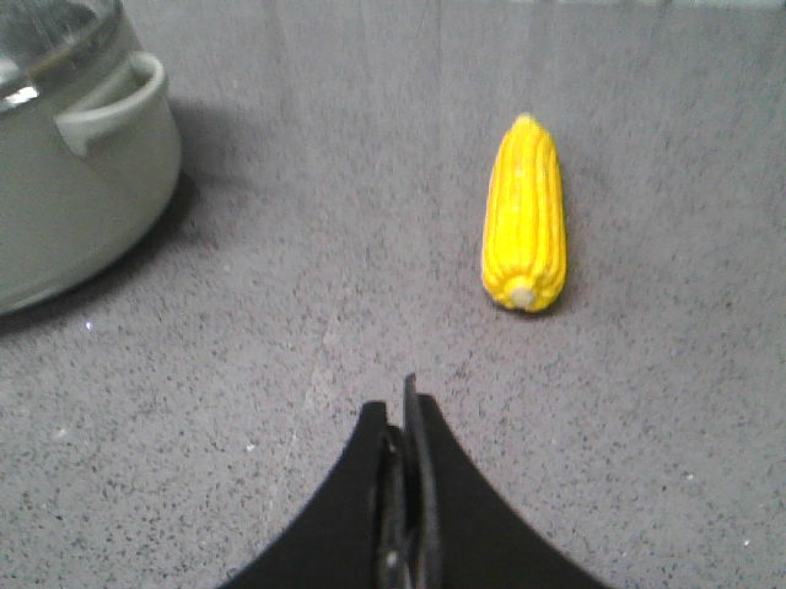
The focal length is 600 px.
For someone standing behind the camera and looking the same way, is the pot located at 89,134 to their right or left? Left
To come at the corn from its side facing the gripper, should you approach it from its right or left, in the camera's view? Left
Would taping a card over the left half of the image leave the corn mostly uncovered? Yes
